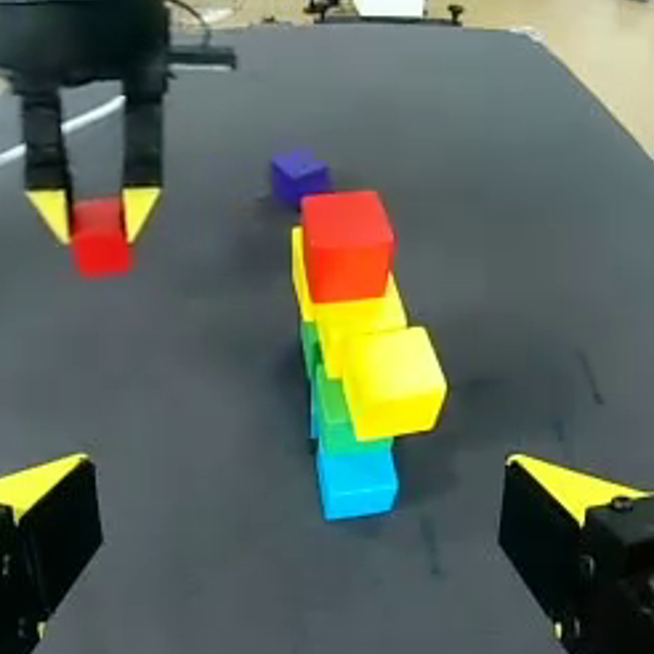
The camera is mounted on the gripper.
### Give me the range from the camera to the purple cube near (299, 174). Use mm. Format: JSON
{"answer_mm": 383}

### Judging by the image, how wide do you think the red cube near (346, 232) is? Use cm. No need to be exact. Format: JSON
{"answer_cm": 3}

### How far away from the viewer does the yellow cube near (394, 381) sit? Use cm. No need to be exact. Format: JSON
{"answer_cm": 19}

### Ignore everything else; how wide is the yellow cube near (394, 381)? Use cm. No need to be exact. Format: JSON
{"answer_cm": 3}

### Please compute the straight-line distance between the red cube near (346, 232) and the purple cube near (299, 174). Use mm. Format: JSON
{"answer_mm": 188}

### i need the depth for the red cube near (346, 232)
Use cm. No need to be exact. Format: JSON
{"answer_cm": 20}

